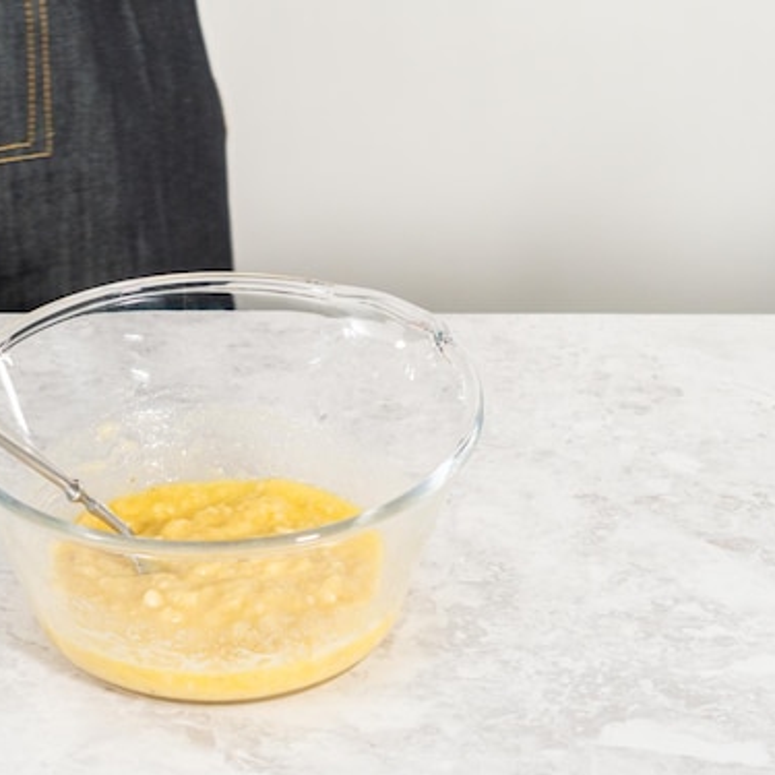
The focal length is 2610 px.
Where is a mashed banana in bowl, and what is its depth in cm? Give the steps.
Position in the image: (224, 596)
Edge pixels: (50, 629), (377, 579)
Apparent size = sqrt((377 - 50)^2 + (629 - 579)^2) = 331 px
Real size: about 13.8 cm
Distance = focal length * real size / apparent size = 2610 * 13.8 / 331 = 108.8 cm
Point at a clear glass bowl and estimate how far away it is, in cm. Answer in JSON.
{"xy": [218, 426], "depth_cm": 124.3}
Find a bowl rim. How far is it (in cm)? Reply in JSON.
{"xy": [220, 284], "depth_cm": 126.1}
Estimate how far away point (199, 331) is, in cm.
128.6
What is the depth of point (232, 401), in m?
1.254
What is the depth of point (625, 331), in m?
1.377
